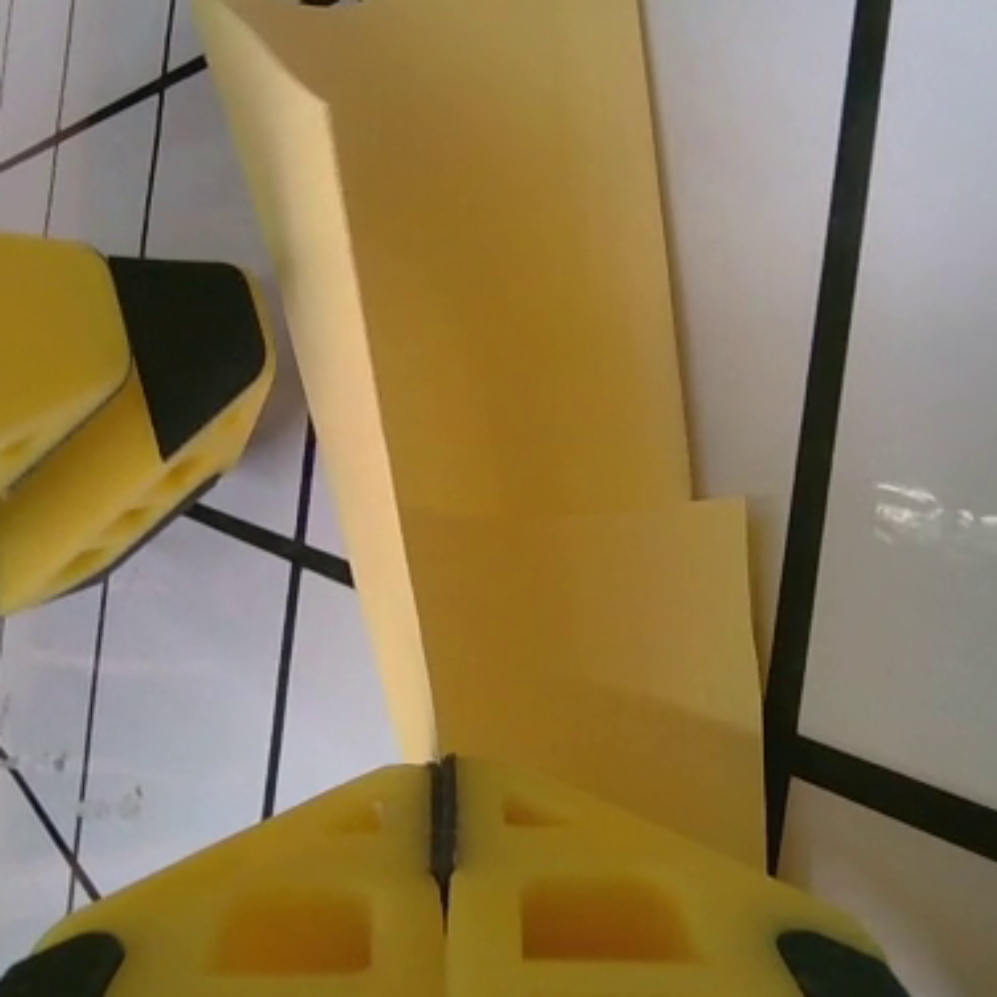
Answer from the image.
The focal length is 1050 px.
What about the yellow paper at pixel 444,139, within 5.5 inches of the jaw tips? Write 1 for yes and 0 for no.
1

